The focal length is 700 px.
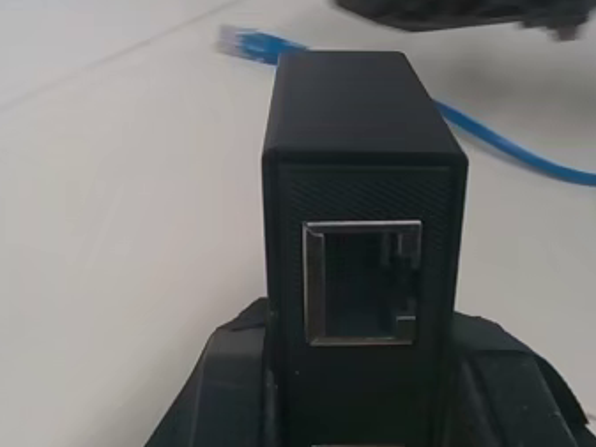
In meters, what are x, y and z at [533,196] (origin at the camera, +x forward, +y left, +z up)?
(0.257, -0.086, 0.009)

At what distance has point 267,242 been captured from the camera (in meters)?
0.076

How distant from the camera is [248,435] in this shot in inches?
2.56

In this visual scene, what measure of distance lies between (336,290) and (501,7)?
186 mm

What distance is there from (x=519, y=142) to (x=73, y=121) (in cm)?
17.3

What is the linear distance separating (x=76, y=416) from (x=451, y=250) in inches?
5.15

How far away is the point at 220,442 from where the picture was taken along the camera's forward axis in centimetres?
6.4

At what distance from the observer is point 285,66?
0.102 metres

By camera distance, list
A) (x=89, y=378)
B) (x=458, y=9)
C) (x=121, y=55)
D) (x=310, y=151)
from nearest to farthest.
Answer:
(x=310, y=151), (x=89, y=378), (x=458, y=9), (x=121, y=55)

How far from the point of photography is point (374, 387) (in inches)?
3.05

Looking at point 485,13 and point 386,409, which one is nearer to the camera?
point 386,409

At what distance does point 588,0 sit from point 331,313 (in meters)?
0.197

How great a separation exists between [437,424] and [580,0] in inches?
7.63

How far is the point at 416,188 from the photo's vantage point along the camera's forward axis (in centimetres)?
7.2

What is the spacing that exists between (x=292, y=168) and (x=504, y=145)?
0.716 ft

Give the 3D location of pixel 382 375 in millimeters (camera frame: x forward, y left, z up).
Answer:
(77, -9, -17)

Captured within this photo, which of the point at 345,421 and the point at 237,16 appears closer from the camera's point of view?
the point at 345,421

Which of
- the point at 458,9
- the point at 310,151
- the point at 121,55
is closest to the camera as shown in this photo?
the point at 310,151

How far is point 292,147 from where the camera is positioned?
7.2 centimetres

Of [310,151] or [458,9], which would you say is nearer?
[310,151]

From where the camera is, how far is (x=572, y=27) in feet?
0.805

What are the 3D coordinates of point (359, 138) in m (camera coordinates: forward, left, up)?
(0.074, -0.006, 0.009)

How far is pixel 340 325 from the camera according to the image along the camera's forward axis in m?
0.076
